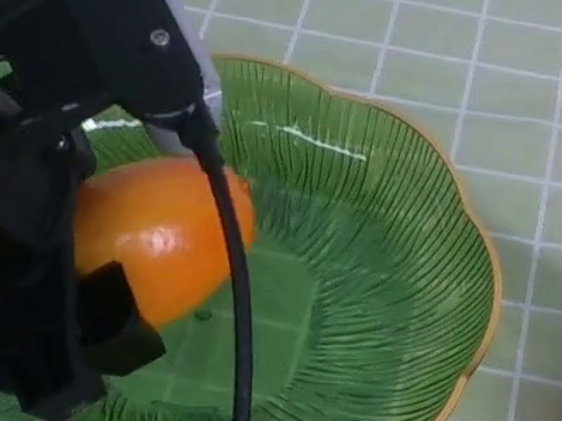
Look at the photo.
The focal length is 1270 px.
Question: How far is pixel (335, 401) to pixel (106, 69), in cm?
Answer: Roughly 21.4 centimeters

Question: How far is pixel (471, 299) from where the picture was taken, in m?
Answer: Roughly 0.539 meters

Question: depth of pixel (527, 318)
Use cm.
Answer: Roughly 56.8 centimeters

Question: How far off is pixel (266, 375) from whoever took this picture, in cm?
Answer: Roughly 54.4 centimeters

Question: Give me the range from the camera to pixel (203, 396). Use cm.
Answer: Roughly 53.6 centimeters

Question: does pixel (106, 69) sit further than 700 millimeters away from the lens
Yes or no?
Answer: No

